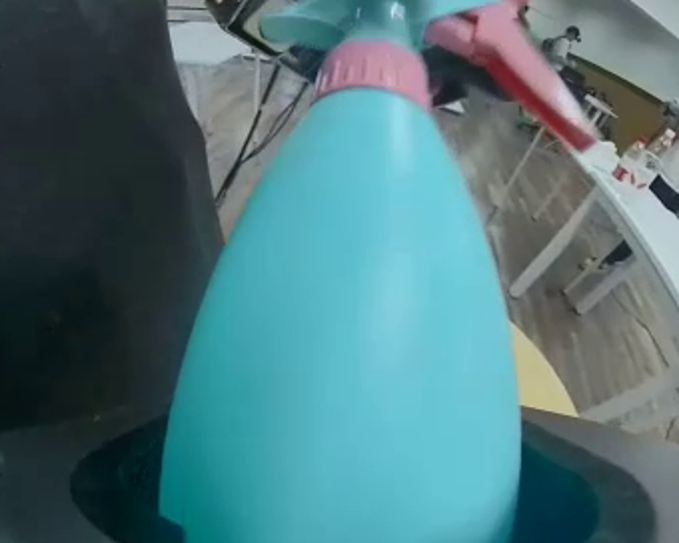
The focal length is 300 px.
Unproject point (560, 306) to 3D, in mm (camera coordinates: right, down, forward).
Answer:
(1421, 250, 1691)

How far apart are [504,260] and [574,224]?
0.662 meters

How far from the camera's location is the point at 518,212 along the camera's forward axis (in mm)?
2311

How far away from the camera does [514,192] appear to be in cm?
253.4

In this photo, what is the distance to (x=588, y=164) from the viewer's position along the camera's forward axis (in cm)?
111.4

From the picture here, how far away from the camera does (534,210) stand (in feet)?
7.864

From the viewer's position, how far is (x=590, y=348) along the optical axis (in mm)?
1513

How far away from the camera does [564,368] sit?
1.404 meters

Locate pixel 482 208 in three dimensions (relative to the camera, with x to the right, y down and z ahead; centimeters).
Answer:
(114.2, -49.3, 223.3)

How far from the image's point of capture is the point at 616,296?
1867 mm

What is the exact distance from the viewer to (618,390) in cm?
134.7

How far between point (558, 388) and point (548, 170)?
146.78 inches
